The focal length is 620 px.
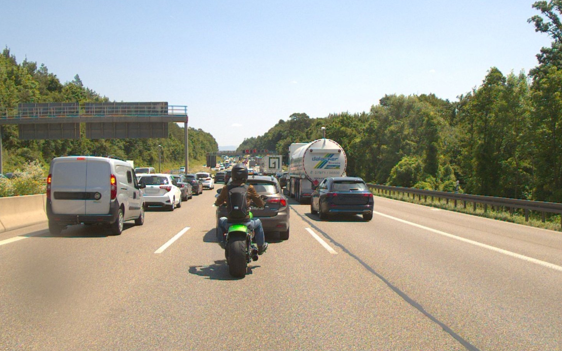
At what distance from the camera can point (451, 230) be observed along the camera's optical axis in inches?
715

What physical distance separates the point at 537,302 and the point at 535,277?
6.76 feet

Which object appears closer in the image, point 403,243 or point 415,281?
point 415,281

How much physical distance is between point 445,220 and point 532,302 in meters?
14.8

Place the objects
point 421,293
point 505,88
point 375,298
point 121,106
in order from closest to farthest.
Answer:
point 375,298, point 421,293, point 505,88, point 121,106

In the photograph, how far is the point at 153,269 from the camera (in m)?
9.98

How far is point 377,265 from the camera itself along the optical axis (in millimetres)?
10762

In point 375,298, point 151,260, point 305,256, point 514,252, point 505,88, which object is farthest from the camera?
point 505,88

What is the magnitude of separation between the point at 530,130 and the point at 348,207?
3537cm

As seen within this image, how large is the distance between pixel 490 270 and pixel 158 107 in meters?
65.2

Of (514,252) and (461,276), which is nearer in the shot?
(461,276)

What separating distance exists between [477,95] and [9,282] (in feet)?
162

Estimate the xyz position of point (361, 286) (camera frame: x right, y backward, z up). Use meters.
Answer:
(1.12, -8.76, -1.48)

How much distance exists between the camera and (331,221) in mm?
20713

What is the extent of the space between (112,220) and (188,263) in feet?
16.6

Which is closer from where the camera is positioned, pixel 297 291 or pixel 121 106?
pixel 297 291

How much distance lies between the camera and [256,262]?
375 inches

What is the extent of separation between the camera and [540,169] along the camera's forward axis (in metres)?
46.9

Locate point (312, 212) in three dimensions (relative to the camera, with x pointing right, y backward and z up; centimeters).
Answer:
(131, -2631, -147)

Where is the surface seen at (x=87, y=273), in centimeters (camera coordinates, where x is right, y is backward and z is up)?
(-298, -956, -144)

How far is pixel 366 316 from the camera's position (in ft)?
22.4

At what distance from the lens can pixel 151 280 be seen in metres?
8.93

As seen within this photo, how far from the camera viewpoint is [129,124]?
237ft
